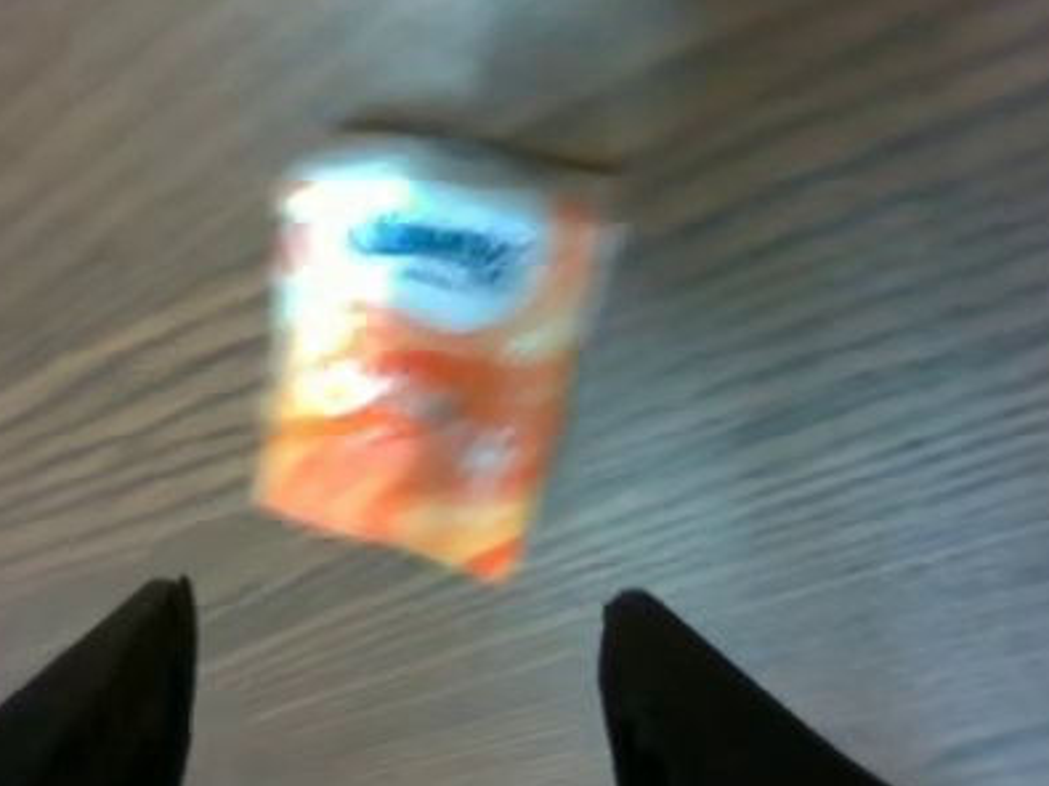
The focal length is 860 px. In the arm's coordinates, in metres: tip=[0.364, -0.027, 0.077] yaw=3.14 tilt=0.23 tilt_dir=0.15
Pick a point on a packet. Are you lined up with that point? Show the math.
Packet: pixel (428, 351)
Going straight down, the gripper lands at: (479, 382)
Offset right in the picture ≈ -0.009 m
Offset up in the picture ≈ 0.005 m
Picture right, in the arm's axes = (cos(yaw), sin(yaw)) = (cos(3.14), sin(3.14)) = (-1.000, 0.002)
Picture up, in the arm's axes = (-sin(yaw), cos(yaw)) = (-0.002, -1.000)
Move = offset right × picture right + offset up × picture up = -0.009 × (-1.000, 0.002) + 0.005 × (-0.002, -1.000) = (0.009, -0.005) m
Goal = tip + move = (0.364, -0.027) + (0.009, -0.005) = (0.373, -0.032) m
Length of the move = √(0.009² + (-0.005)²) = 0.010 m
Lined up (within 0.02 m)? 0.010 < 0.02, so yes
